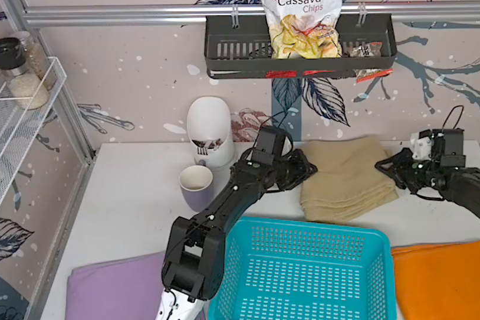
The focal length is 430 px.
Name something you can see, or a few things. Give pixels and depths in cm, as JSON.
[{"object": "small glass spice jar", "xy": [38, 60], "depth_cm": 87.0}, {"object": "black lid spice jar", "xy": [9, 54], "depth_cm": 79.8}]
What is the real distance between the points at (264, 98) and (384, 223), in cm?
45.8
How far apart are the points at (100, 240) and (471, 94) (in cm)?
105.0
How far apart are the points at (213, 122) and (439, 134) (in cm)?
56.2
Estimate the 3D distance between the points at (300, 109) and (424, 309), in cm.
60.7
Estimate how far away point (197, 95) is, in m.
1.114
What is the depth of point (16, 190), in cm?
96.3
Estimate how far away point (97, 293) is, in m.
0.945
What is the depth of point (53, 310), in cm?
93.1
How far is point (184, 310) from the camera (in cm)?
70.6
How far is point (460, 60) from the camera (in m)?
1.103
